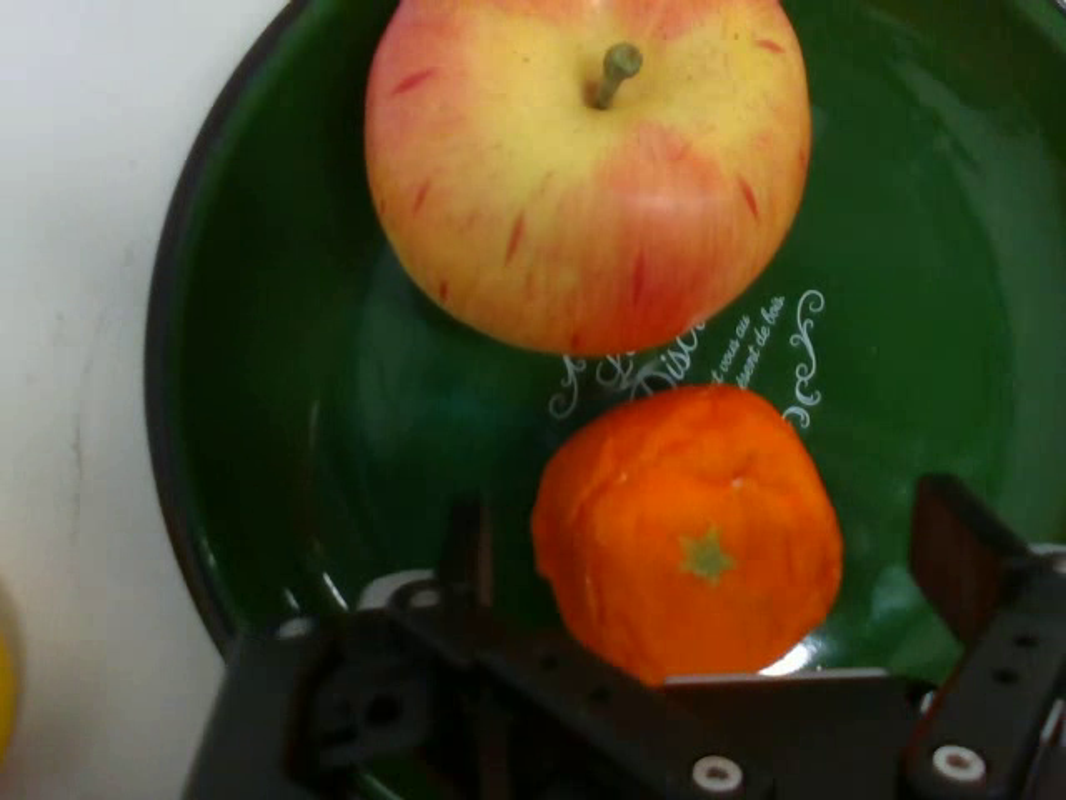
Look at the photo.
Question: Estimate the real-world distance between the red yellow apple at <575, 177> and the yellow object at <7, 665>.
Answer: Just about 14.4 cm.

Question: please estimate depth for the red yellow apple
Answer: Roughly 16.4 cm.

